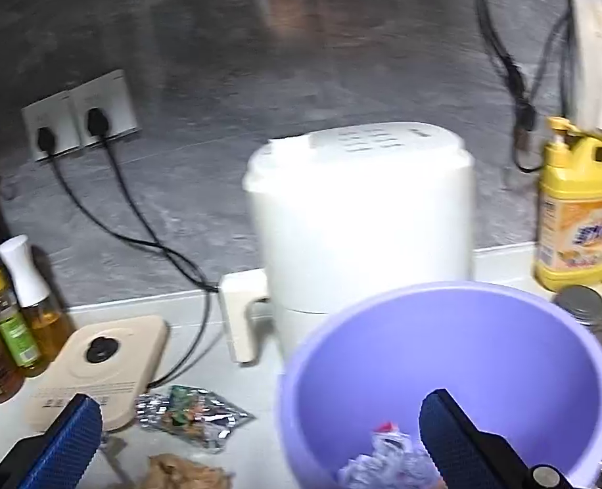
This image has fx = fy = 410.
the depth at the purple bin at (x=450, y=354)? Round it. -> 0.29 metres
How much distance separates the camera from the silver foil wrapper at (x=194, y=413)? Round it. -> 0.37 metres
Check whether the distance from the camera to the yellow detergent bottle at (x=581, y=216) is below 0.8 metres. -> yes
quick q: the point at (x=136, y=264) farther from cam than the point at (x=407, y=394)? -> yes
How far is the point at (x=188, y=148) from me, looking through this camera? Round it. -> 0.51 metres
From where the camera sits, does the point at (x=304, y=87) lie nearer than the crumpled brown paper at (x=181, y=482)? -> no
depth check: the point at (x=61, y=72) vs the point at (x=319, y=169), which is farther -> the point at (x=61, y=72)
